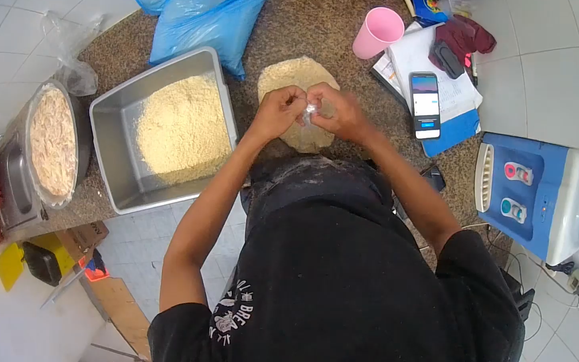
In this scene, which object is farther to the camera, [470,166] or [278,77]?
[470,166]

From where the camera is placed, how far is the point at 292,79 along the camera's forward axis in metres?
0.507

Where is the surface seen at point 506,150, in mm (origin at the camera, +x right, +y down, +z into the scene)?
(574, -81, 459)

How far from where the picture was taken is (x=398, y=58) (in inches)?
19.32

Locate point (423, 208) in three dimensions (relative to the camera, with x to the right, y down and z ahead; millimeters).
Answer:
(238, 49, 390)

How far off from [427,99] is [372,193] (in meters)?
0.336

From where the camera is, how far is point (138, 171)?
619mm

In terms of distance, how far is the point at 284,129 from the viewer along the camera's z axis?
17.10 inches

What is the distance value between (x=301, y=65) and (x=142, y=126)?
1.486ft

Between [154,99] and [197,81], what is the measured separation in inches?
5.38

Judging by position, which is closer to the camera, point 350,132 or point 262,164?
point 350,132

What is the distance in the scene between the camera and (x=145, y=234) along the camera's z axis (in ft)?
5.308

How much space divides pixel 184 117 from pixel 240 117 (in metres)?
0.142

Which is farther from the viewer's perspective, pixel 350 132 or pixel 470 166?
pixel 470 166

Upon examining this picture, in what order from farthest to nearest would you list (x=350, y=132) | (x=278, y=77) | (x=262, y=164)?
(x=262, y=164) → (x=278, y=77) → (x=350, y=132)

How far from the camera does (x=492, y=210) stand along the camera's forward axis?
22.33 inches

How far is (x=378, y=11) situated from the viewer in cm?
35.7

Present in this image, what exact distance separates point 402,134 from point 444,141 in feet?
0.431

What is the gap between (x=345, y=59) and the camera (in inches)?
21.27

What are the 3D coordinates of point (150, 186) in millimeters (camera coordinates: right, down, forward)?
(-397, 14, 622)

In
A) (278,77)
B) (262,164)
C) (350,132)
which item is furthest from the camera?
(262,164)

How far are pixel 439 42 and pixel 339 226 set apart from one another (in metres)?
0.522

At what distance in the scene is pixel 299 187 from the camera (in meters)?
0.436
